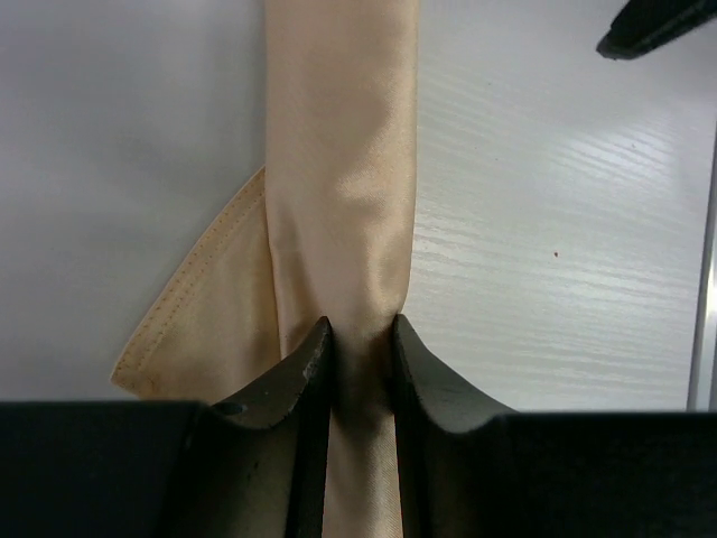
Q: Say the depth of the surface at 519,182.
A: approximately 18.8 cm
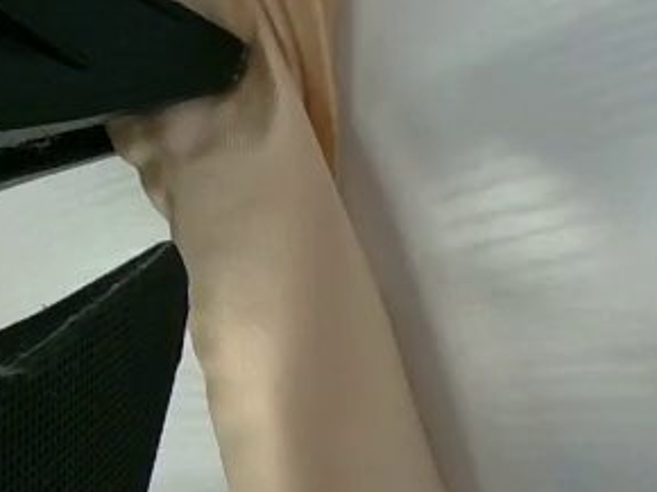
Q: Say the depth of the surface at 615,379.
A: approximately 18.0 cm
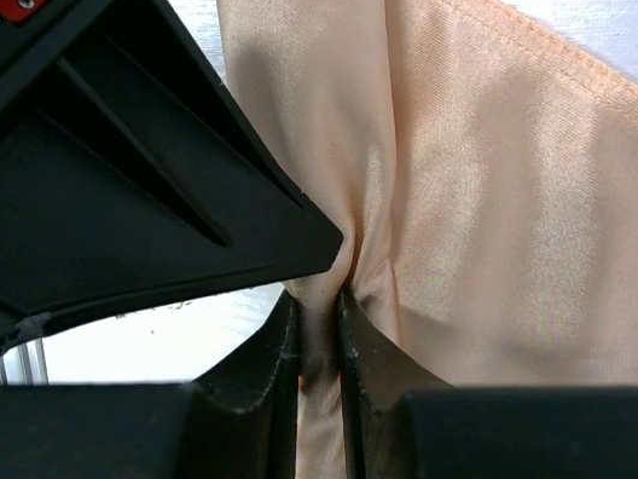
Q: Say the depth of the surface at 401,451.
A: approximately 3.9 cm
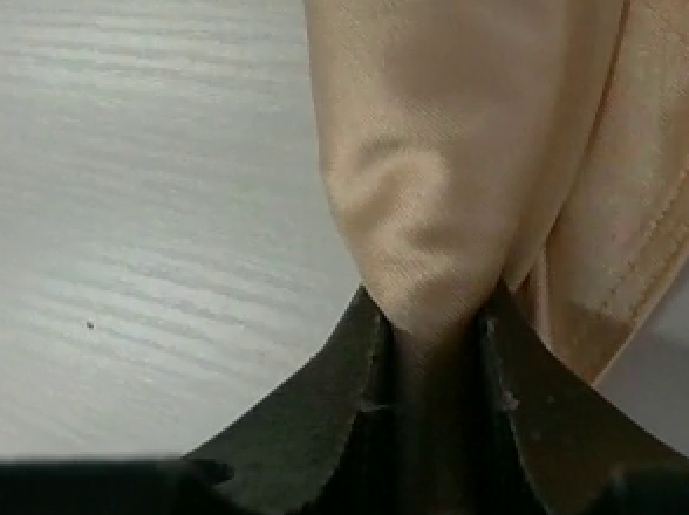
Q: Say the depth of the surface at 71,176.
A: approximately 21.1 cm
